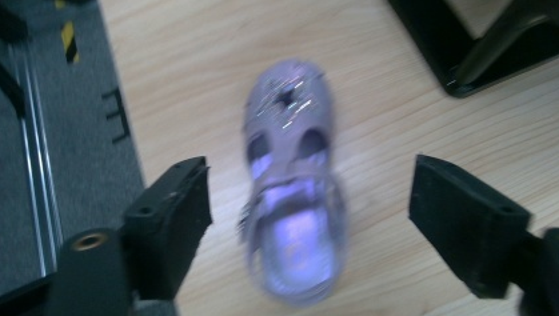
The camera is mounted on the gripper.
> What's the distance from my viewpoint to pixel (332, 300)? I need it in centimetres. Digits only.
20.5
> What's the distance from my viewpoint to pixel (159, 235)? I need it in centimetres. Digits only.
6.6
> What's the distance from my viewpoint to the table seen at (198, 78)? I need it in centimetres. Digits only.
26.8
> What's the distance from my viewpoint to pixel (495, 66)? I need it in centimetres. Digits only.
21.7
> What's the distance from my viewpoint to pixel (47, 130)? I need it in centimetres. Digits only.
111.3
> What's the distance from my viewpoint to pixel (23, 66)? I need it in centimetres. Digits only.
119.5
